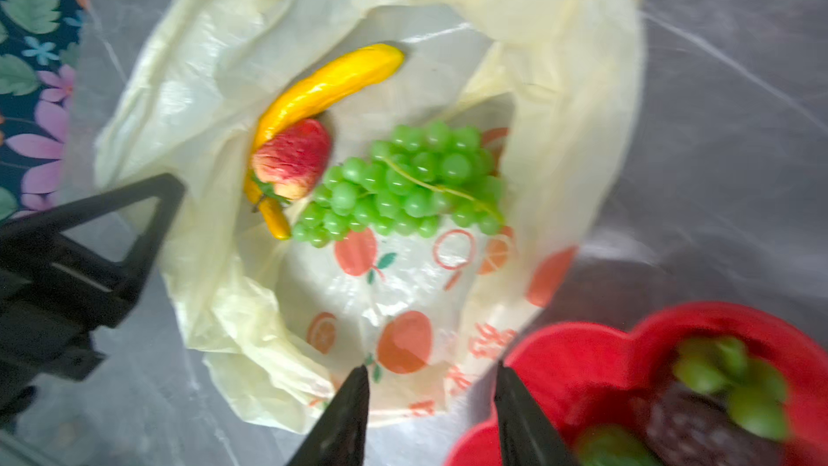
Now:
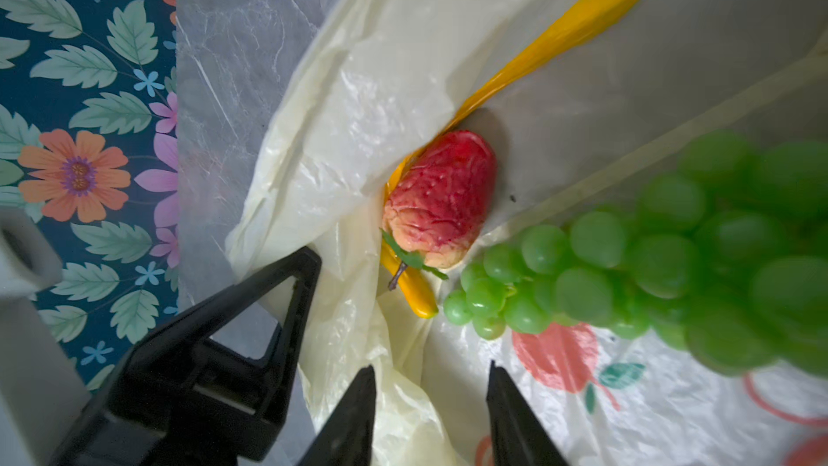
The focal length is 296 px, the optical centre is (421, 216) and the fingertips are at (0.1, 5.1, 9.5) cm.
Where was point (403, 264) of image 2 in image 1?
[263, 194]
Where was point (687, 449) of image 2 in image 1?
[411, 295]
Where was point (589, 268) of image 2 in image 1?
[346, 181]
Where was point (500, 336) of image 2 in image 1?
[325, 246]
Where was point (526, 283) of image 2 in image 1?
[329, 200]
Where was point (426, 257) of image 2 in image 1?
[276, 186]
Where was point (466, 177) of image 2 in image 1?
[306, 143]
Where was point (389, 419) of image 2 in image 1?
[239, 300]
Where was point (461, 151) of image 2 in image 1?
[306, 129]
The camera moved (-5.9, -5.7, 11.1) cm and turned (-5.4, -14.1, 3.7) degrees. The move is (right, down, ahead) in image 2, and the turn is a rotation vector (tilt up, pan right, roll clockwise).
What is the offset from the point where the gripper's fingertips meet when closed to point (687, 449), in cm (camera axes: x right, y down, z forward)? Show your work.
Match in image 1: (411, 295)
Lens distortion: small
Without the rotation = (411, 295) rotated by (5.4, 14.1, -3.7) degrees = (489, 265)
Parallax in x = 489 - 687 = -198 px
Pixels from centre = 489 - 421 = 68 px
Depth = (focal length × move right - pixels from centre × move ahead) / parallax = (296 × (-5.9) - 68 × 11.1) / (-198) = (-1746.4 - 754.8) / (-198) = -2501.2 / (-198) = 12.6 cm
Right of the camera ≈ 11.3 cm
Down from the camera ≈ 9.3 cm
From the fingertips = (right, down, depth) - fingertips = (11.3, 9.3, 12.6) - (0.1, 5.1, 9.5) = (11.2, 4.2, 3.1) cm
Between the fingers? no
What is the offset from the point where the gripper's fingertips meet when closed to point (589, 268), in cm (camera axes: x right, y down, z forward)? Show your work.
Match in image 1: (346, 181)
Lens distortion: small
Without the rotation = (346, 181) rotated by (5.4, 14.1, -3.7) degrees = (417, 156)
Parallax in x = 417 - 589 = -172 px
Pixels from centre = 417 - 421 = -4 px
Depth = (focal length × move right - pixels from centre × move ahead) / parallax = (296 × (-5.9) - (-4) × 11.1) / (-172) = (-1746.4 - (-44.4)) / (-172) = -1702 / (-172) = 9.9 cm
Right of the camera ≈ 5.6 cm
Down from the camera ≈ 1.6 cm
From the fingertips = (right, down, depth) - fingertips = (5.6, 1.6, 9.9) - (0.1, 5.1, 9.5) = (5.5, -3.5, 0.4) cm
Between the fingers? no
